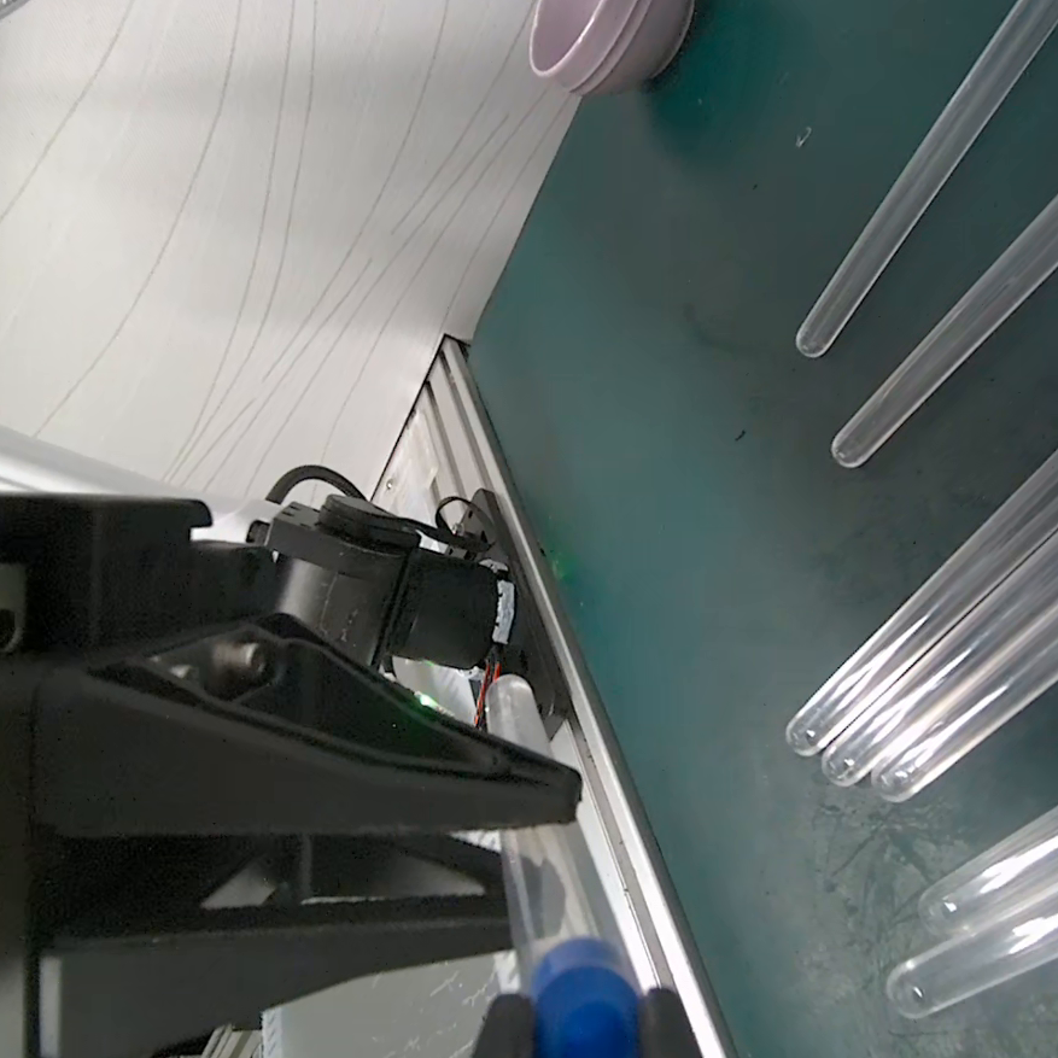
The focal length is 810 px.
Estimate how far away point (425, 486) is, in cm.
65.3
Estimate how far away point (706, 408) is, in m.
0.384
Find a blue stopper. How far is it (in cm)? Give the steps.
Pixel: (582, 993)
Edge pixels: (536, 1057), (637, 1052)
Apparent size = √((637 − 536)² + (1057 − 1052)²) = 101 px
Real size ≈ 1.0 cm
Depth = focal length × real size / apparent size = 810 × 1.0 / 101 = 8.0 cm
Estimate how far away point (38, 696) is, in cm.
11.6
